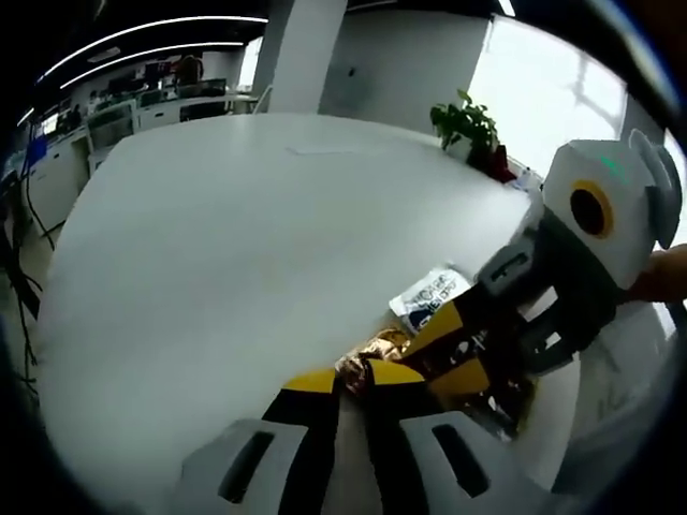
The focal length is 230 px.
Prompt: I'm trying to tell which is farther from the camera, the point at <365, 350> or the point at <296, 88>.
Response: Looks like the point at <296, 88>.

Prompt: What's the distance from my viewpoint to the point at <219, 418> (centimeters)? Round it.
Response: Maybe 8 cm.

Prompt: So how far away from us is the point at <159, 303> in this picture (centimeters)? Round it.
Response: Roughly 12 cm from the viewpoint.

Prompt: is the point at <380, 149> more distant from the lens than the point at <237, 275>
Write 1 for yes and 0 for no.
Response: 1

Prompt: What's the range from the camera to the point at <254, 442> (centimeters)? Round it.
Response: Roughly 5 cm from the viewpoint.

